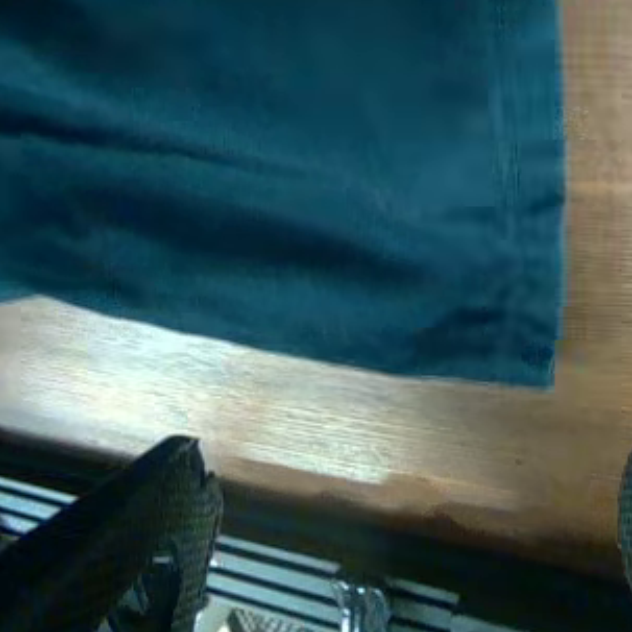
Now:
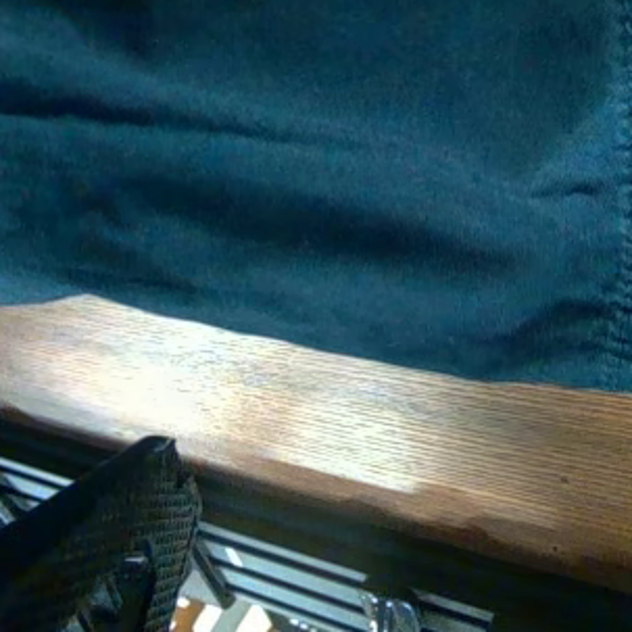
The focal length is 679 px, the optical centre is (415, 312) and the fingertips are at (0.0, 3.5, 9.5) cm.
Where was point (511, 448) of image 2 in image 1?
[471, 434]
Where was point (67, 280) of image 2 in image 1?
[23, 283]
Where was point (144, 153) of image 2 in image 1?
[98, 170]
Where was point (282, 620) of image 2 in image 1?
[255, 619]
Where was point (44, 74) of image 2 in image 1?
[4, 96]
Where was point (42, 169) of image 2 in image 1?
[0, 181]
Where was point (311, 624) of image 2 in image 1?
[282, 621]
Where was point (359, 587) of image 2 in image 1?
[332, 577]
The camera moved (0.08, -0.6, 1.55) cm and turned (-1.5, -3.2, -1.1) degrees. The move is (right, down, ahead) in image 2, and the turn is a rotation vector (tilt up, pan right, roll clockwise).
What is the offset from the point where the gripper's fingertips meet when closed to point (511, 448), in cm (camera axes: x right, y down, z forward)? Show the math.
Same point in image 1: (471, 434)
Lens distortion: small
With the camera's turn undone = (471, 434) rotated by (1.5, 3.2, 1.1) degrees = (507, 418)
Disparity in y = 418 - 448 = -30 px
Pixels from centre = 418 - 312 = 106 px
Depth = (focal length × move down - pixels from centre × move ahead) / disparity = (679 × (-0.6) - 106 × 1.55) / (-30) = (-407.4 - 164.3) / (-30) = -571.7 / (-30) = 19.1 cm
Right of the camera = (x - centre x) × depth / focal length = (511 - 415) × 19.1 / 679 = 2.7 cm
Down from the camera = (y - centre y) × depth / focal length = (448 - 312) × 19.1 / 679 = 3.8 cm
Offset = (right, down, depth) - fingertips = (2.7, 3.8, 19.1) - (0.0, 3.5, 9.5) = (2.7, 0.3, 9.6) cm
Would closing now pinch that exact spot? no
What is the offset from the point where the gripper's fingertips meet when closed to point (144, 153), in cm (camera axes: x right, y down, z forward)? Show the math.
Same point in image 1: (98, 170)
Lens distortion: small
With the camera's turn undone = (98, 170) rotated by (1.5, 3.2, 1.1) degrees = (144, 149)
Disparity in y = 149 - 153 = -4 px, too small to triangulate
Depth ≈ 17.4 cm
Right of the camera = (x - centre x) × depth / focal length = (144 - 415) × 17.4 / 679 = -6.9 cm
Down from the camera = (y - centre y) × depth / focal length = (153 - 312) × 17.4 / 679 = -4.1 cm
Offset = (right, down, depth) - fingertips = (-6.9, -4.1, 17.4) - (0.0, 3.5, 9.5) = (-6.9, -7.6, 7.9) cm
Would closing now pinch that exact spot? no
